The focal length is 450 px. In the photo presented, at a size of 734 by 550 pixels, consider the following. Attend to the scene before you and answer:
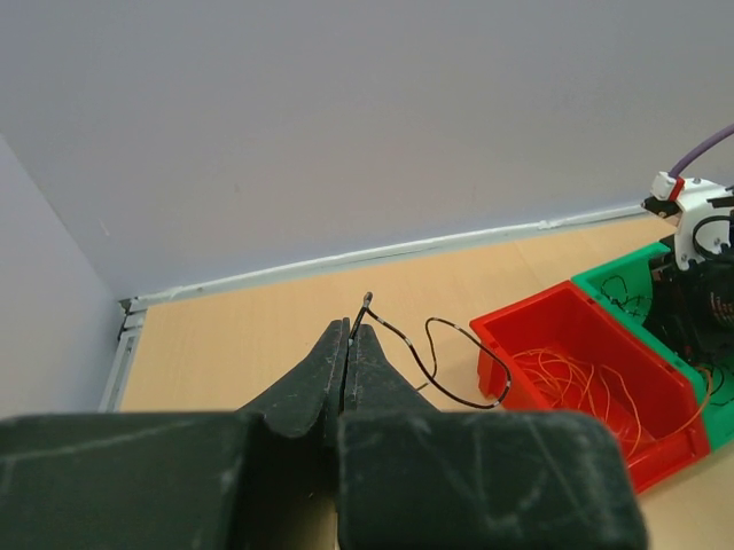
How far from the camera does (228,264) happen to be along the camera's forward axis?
61.4 cm

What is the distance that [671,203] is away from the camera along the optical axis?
37.7 centimetres

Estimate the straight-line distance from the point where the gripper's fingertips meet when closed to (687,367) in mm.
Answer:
343

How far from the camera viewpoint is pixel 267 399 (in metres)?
0.085

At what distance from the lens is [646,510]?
0.360 metres

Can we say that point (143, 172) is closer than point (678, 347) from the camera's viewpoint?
No

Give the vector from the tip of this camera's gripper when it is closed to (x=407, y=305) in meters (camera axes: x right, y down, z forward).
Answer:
(0.051, 0.013, 0.399)

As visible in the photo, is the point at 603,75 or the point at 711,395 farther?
the point at 603,75

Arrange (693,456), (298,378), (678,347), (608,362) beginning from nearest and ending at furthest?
(298,378), (693,456), (678,347), (608,362)

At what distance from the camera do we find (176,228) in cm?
56.4

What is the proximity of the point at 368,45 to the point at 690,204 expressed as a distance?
0.335 m

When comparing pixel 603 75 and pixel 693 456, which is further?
pixel 603 75

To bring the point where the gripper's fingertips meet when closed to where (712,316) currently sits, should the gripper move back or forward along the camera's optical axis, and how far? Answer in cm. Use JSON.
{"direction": "forward", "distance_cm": 21.1}

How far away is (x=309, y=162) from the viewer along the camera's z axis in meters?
0.537

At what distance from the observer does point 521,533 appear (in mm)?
29

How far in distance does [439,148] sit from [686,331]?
12.93 inches

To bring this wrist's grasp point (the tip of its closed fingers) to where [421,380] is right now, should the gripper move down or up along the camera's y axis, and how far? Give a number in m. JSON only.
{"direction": "down", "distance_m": 0.088}

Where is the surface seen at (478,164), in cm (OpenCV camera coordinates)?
(14.0, -15.1, 57.9)

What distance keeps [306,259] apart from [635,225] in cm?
46.2

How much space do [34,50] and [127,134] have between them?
0.100m

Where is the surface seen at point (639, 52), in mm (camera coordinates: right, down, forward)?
(311, -265, 513)

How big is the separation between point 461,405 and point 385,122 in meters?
0.325

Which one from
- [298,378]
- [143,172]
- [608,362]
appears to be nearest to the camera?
[298,378]

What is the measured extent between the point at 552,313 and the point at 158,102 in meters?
0.460

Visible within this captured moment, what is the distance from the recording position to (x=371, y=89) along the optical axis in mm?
493

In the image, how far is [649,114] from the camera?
0.569 meters

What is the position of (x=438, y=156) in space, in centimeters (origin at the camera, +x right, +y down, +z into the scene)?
(8.5, -15.6, 56.2)
